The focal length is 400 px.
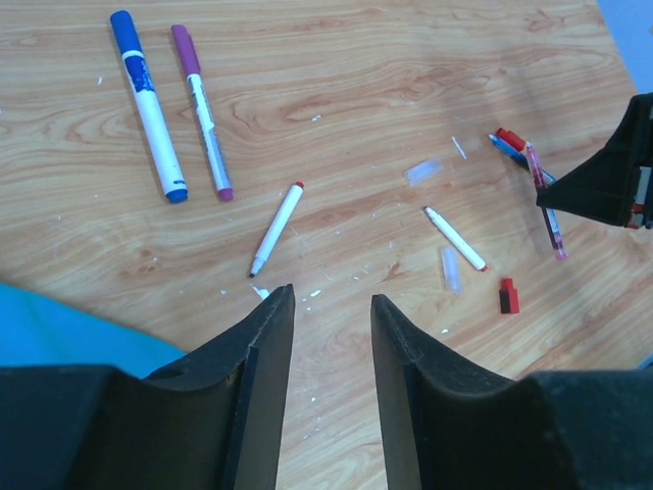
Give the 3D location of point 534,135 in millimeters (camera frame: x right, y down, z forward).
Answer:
(234, -132, 459)

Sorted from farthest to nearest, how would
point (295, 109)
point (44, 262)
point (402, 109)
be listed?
point (402, 109) → point (295, 109) → point (44, 262)

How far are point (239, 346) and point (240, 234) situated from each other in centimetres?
21.5

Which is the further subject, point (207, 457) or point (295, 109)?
point (295, 109)

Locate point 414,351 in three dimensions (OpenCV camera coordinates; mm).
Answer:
(18, 23, 88)

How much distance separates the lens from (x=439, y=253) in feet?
1.206

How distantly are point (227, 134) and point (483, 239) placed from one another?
258 millimetres

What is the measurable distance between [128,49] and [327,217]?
18.9cm

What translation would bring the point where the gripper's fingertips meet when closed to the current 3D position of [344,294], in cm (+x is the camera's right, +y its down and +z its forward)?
(1.0, 1.8, 17.2)

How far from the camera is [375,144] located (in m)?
0.366

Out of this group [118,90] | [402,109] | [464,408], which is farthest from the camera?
[402,109]

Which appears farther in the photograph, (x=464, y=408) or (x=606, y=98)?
(x=606, y=98)

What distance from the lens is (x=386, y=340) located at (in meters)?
0.100

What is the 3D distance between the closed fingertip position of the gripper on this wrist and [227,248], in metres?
0.163

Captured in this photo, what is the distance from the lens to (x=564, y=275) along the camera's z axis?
0.429 meters

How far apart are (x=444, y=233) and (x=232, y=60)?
238 millimetres

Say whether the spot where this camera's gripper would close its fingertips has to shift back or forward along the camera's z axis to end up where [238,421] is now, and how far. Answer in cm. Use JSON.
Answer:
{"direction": "back", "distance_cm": 7.7}

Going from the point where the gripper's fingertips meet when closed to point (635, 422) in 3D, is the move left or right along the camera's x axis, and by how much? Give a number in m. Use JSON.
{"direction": "right", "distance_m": 0.025}

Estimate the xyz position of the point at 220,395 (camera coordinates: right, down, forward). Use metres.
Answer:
(-0.017, 0.023, 0.062)

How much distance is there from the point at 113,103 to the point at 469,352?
35.1cm

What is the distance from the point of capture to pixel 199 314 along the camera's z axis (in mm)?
274

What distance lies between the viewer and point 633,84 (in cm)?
57.5

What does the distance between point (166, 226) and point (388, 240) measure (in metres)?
0.179

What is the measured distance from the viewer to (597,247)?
0.462 metres

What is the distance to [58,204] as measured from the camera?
0.255m

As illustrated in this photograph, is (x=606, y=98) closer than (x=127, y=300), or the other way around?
(x=127, y=300)

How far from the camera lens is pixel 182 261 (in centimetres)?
27.8
